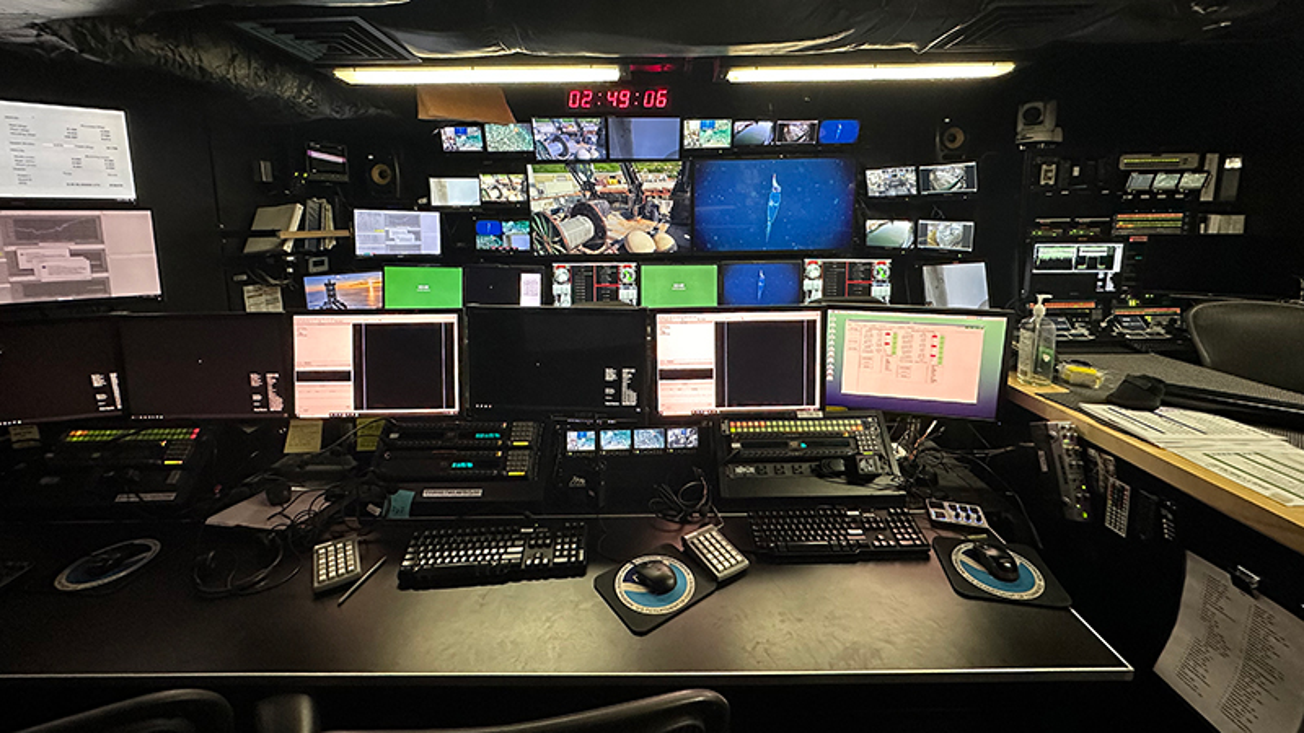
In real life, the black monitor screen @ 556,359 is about 0.51 metres long.
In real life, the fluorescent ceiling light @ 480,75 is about 1.22 metres long.
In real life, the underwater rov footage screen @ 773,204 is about 0.91 metres long.
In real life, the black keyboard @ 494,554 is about 0.44 metres long.
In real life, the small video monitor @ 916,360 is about 0.52 metres long.
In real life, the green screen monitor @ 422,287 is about 0.43 metres long.
